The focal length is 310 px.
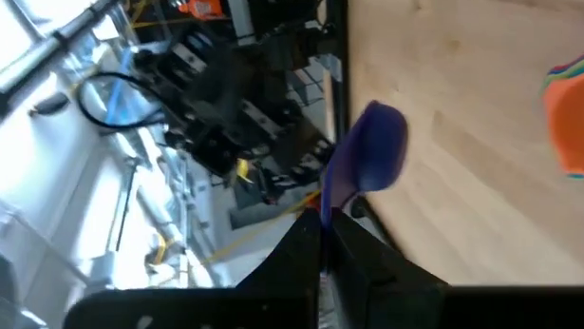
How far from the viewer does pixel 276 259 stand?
0.066m

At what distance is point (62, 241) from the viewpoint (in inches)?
105.57

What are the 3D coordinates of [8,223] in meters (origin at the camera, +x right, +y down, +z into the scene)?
(-2.012, 0.421, 2.201)

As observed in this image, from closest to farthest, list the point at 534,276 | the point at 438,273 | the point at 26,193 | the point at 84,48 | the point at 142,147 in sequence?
the point at 534,276
the point at 438,273
the point at 26,193
the point at 84,48
the point at 142,147

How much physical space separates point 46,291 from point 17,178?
3.008 ft

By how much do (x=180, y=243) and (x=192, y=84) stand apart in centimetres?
467.6

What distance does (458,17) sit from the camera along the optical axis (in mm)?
323

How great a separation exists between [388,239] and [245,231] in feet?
14.245

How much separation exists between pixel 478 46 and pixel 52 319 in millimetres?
3063

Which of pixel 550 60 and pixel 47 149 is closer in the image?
pixel 550 60

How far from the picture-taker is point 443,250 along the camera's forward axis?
0.475 metres

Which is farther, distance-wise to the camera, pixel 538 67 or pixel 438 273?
pixel 438 273

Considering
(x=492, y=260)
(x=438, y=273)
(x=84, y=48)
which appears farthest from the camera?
(x=84, y=48)

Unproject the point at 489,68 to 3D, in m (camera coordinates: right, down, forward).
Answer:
(0.197, -0.095, 0.301)

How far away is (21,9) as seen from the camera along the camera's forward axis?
3.184m

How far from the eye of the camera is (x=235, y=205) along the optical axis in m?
4.874

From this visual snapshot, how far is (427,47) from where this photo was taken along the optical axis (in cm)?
38.6

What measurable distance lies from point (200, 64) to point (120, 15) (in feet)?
15.084

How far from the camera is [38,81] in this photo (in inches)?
88.80

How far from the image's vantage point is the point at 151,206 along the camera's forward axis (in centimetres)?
432.0

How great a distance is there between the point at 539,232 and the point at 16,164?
130.37 inches

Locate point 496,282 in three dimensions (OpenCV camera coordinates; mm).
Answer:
(255, 148, 374)
